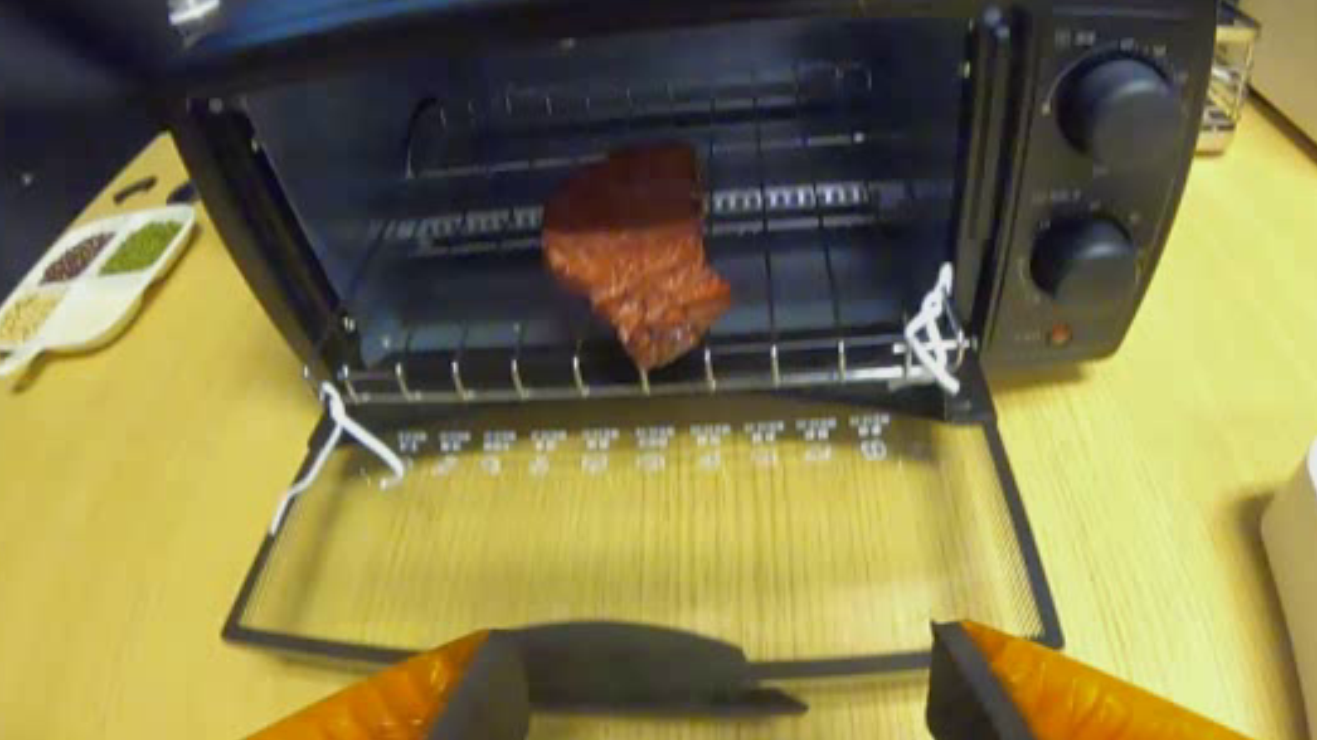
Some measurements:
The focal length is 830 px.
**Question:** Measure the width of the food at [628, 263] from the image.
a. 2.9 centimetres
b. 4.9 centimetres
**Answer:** b

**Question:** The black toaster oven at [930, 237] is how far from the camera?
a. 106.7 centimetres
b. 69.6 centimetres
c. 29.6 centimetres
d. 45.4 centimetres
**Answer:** c

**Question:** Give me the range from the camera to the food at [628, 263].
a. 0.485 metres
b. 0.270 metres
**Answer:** b

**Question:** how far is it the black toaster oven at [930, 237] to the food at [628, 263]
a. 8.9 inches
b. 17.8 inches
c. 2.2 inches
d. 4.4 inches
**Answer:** d

